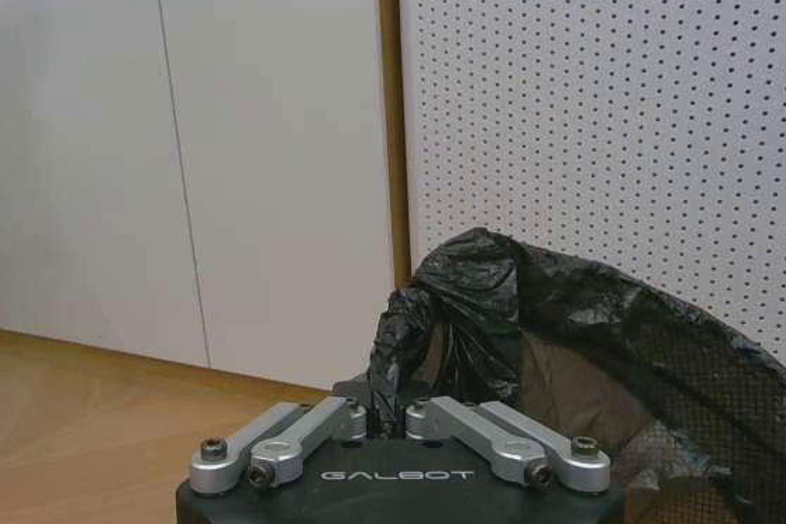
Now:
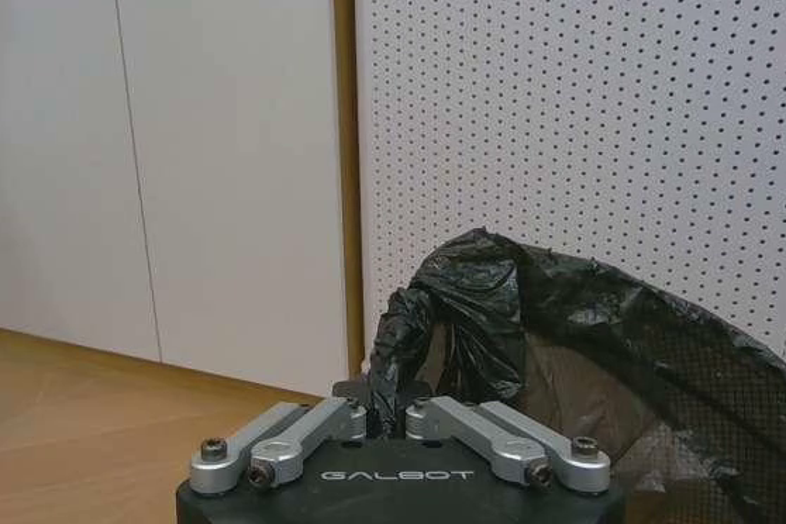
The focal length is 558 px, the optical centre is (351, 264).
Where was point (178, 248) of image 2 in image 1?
[224, 254]
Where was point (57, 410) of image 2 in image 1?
[109, 416]
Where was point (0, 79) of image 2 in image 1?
[47, 95]
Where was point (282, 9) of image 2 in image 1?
[327, 15]
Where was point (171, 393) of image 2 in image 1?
[218, 398]
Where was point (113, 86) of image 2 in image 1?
[158, 98]
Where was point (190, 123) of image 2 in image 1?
[236, 131]
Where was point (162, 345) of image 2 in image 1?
[210, 350]
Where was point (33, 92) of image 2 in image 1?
[79, 106]
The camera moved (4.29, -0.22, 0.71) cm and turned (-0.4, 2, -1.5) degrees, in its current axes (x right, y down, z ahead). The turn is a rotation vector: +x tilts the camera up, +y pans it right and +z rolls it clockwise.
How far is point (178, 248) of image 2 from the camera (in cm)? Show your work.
In image 1: (224, 254)
Lens distortion: small
Without the rotation = (224, 254) rotated by (0.4, -2, 1.5) degrees = (204, 246)
Shift in x = 204 - 178 = 26 px
Pixels from centre = 204 - 351 = -147 px
Depth = (focal length · move right - pixels from centre · move ahead) / shift = (558 · 4.29 - (-147) · 0.71) / 26 = (2393.82 - (-104.37)) / 26 = 2498.19 / 26 = 96.1 cm
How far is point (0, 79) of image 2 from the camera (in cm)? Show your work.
In image 1: (47, 95)
Lens distortion: small
Without the rotation = (47, 95) rotated by (0.4, -2, 1.5) degrees = (25, 79)
Shift in x = 25 - 0 = 25 px
Pixels from centre = 25 - 351 = -326 px
Depth = (focal length · move right - pixels from centre · move ahead) / shift = (558 · 4.29 - (-326) · 0.71) / 25 = (2393.82 - (-231.46)) / 25 = 2625.28 / 25 = 105.0 cm
